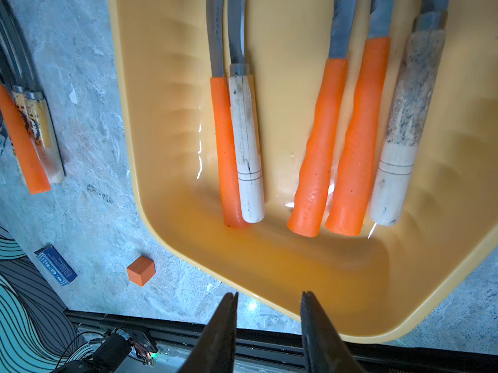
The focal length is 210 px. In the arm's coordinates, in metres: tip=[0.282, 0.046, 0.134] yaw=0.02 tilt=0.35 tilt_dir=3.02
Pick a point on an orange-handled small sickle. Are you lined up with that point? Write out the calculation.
Orange-handled small sickle: at (220, 99)
Going straight down, the gripper lands at: (307, 196)
Offset right in the image: about -0.082 m
Offset up in the image: about 0.075 m
Image right, in the arm's axes = (cos(yaw), sin(yaw)) = (cos(0.02), sin(0.02)) = (1.000, 0.020)
Image up, in the arm's axes = (-sin(yaw), cos(yaw)) = (-0.020, 1.000)
Move = offset right * image right + offset up * image up = -0.082 * (1.000, 0.020) + 0.075 * (-0.020, 1.000) = (-0.084, 0.073) m
Goal = tip + move = (0.282, 0.046) + (-0.084, 0.073) = (0.198, 0.119) m
Length of the move = sqrt((-0.084)^2 + 0.073^2) = 0.111 m
Lined up (within 0.02 m)? 0.111 >= 0.02, so no
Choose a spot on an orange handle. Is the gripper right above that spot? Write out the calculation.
Orange handle: at (303, 224)
Going straight down, the gripper lands at: (307, 196)
Offset right in the image: about -0.001 m
Offset up in the image: about -0.027 m
Image right, in the arm's axes = (cos(yaw), sin(yaw)) = (cos(0.02), sin(0.02)) = (1.000, 0.020)
Image up, in the arm's axes = (-sin(yaw), cos(yaw)) = (-0.020, 1.000)
Move = offset right * image right + offset up * image up = -0.001 * (1.000, 0.020) + (-0.027) * (-0.020, 1.000) = (0.000, -0.027) m
Goal = tip + move = (0.282, 0.046) + (0.000, -0.027) = (0.282, 0.019) m
Length of the move = sqrt(0.000^2 + (-0.027)^2) = 0.027 m
Lined up (within 0.02 m)? 0.027 >= 0.02, so no
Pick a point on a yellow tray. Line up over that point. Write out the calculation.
Yellow tray: at (486, 167)
Going straight down, the gripper lands at: (307, 196)
Offset right in the image: about 0.099 m
Offset up in the image: about 0.047 m
Image right, in the arm's axes = (cos(yaw), sin(yaw)) = (cos(0.02), sin(0.02)) = (1.000, 0.020)
Image up, in the arm's axes = (-sin(yaw), cos(yaw)) = (-0.020, 1.000)
Move = offset right * image right + offset up * image up = 0.099 * (1.000, 0.020) + 0.047 * (-0.020, 1.000) = (0.098, 0.049) m
Goal = tip + move = (0.282, 0.046) + (0.098, 0.049) = (0.380, 0.095) m
Length of the move = sqrt(0.098^2 + 0.049^2) = 0.110 m
Lined up to begin with (within 0.02 m)? 0.110 >= 0.02, so no
